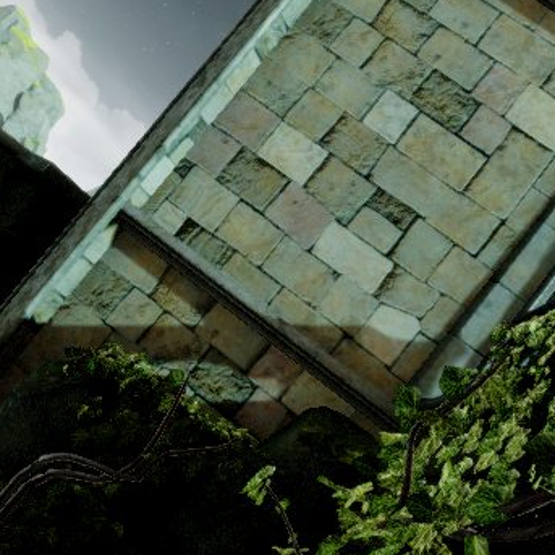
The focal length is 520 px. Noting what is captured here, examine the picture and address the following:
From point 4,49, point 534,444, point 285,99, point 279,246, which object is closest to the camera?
point 534,444

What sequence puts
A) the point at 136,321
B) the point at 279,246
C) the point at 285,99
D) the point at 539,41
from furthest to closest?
the point at 539,41 > the point at 285,99 > the point at 279,246 > the point at 136,321

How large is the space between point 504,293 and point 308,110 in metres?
2.66

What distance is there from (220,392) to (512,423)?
2865 mm

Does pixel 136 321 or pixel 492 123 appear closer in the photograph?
pixel 136 321

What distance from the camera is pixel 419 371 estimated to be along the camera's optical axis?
511cm

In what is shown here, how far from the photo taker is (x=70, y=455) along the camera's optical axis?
364 centimetres

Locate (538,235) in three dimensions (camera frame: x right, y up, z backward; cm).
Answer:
(246, 34, -552)

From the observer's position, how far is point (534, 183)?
225 inches

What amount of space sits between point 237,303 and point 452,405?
2632 millimetres

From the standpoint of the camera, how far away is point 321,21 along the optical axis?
19.7 feet

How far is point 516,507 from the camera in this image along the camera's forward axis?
208cm

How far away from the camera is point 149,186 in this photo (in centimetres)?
533

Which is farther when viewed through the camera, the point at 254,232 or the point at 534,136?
the point at 534,136

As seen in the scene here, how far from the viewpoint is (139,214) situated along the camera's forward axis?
5162 millimetres

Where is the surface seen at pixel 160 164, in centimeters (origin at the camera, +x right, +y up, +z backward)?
(-121, 111, -535)

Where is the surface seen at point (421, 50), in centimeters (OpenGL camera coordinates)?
(141, 226, -600)

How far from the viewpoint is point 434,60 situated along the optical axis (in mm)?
5982

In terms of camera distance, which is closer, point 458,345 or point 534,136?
point 458,345

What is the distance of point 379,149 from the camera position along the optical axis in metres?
5.68

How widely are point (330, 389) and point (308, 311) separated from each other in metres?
0.79

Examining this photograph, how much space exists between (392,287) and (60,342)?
333 centimetres

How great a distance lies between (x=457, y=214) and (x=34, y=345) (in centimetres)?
440
